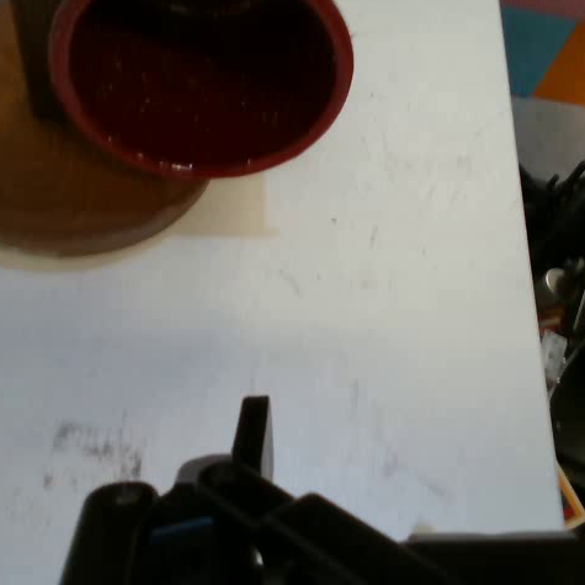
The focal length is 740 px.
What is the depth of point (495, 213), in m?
0.353
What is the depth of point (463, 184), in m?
0.358
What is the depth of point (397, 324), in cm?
32.0
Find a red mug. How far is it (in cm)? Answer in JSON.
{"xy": [182, 101], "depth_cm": 29.7}
